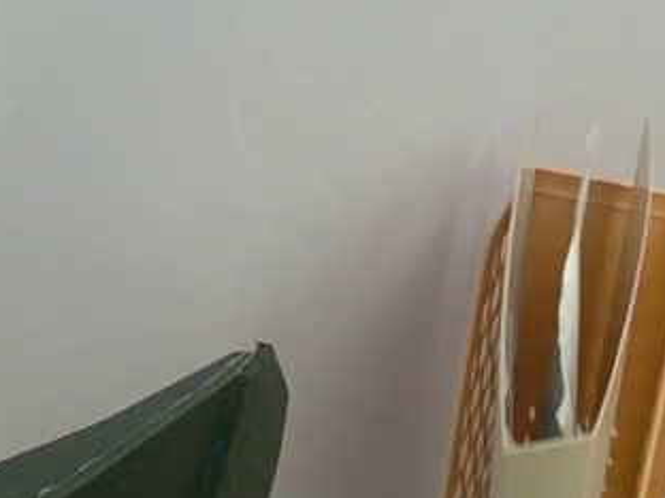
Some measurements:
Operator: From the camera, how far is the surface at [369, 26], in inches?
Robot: 15.5 in.
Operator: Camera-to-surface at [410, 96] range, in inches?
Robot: 16.5 in.
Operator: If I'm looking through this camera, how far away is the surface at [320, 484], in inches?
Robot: 19.8 in.
